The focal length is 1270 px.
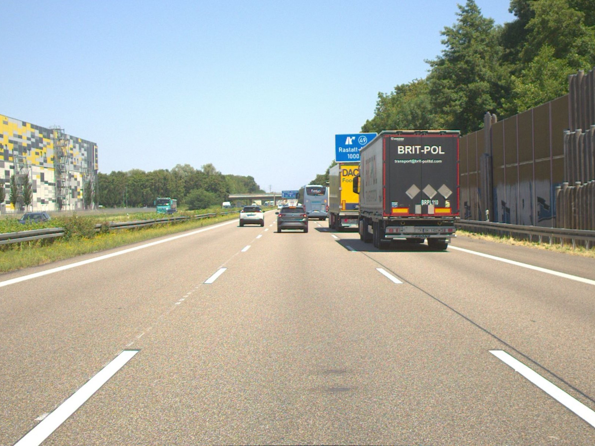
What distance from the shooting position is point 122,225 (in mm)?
55117

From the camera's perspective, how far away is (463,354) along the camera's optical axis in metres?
13.3

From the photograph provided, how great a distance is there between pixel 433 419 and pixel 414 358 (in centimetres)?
360

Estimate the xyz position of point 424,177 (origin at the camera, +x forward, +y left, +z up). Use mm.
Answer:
(40800, -4056, 1460)

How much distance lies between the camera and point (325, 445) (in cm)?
813

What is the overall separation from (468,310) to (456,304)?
1.03 m

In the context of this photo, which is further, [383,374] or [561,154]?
[561,154]

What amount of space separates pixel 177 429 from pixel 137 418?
54cm

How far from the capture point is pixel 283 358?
12.8 meters

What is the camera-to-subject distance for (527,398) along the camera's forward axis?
400 inches

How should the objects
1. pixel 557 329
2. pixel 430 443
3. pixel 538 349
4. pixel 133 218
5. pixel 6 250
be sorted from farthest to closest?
1. pixel 133 218
2. pixel 6 250
3. pixel 557 329
4. pixel 538 349
5. pixel 430 443

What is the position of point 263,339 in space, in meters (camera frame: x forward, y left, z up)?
(14.73, 0.40, -1.33)

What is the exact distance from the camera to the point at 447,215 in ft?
134

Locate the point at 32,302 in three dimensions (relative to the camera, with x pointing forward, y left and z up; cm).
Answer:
(1988, 413, -123)

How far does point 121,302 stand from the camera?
20.4 meters

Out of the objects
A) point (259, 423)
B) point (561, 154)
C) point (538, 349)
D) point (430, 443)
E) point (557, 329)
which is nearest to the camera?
point (430, 443)

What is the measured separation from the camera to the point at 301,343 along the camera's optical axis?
1418cm

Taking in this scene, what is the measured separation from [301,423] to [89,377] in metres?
3.02

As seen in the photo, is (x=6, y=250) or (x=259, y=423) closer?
(x=259, y=423)

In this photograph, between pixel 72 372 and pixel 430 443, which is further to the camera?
pixel 72 372

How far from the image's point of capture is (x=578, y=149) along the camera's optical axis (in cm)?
5034

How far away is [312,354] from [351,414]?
150 inches

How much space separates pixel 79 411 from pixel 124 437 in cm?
113
